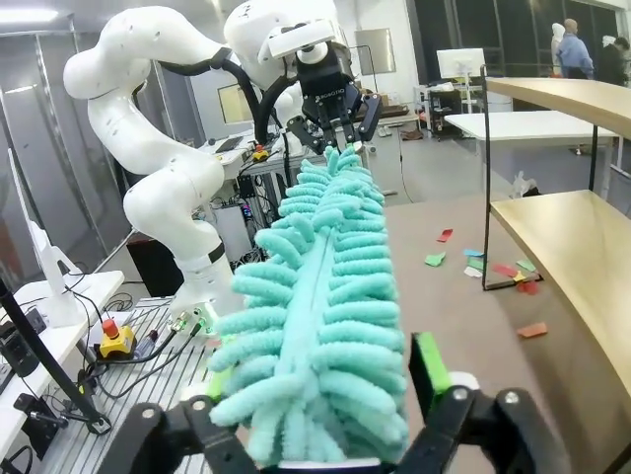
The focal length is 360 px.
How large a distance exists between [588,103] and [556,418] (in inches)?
13.66

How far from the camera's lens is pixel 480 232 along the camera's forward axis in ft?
2.36

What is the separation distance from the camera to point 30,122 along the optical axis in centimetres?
236.2

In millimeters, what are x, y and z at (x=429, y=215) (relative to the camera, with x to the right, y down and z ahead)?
(275, -76, 832)

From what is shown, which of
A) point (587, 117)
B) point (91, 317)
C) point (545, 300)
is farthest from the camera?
point (91, 317)

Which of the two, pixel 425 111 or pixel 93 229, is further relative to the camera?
pixel 425 111

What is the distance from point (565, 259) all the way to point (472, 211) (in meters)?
0.50

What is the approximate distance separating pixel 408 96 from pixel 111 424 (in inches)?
254.13

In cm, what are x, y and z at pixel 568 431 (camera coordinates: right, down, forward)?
(29.5, 21.5, 29.9)

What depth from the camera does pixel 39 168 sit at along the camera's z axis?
8.324 feet

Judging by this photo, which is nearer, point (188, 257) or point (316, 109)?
point (316, 109)

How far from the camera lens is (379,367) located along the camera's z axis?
0.11 meters

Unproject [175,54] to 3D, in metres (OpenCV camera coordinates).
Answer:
(-0.259, -0.355, 0.554)

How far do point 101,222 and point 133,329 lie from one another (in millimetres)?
3055

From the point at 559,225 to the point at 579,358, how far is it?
0.19m

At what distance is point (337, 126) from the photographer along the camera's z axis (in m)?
0.45

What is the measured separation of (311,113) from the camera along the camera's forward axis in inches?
17.68

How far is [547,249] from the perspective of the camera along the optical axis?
0.35 metres

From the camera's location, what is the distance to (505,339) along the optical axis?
45.6 cm

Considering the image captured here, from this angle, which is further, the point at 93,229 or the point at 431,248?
the point at 93,229

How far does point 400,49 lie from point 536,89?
630.2cm

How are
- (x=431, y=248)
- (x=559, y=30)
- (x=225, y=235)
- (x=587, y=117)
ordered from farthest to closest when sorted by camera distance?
(x=559, y=30), (x=225, y=235), (x=431, y=248), (x=587, y=117)

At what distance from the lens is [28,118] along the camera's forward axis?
7.621ft
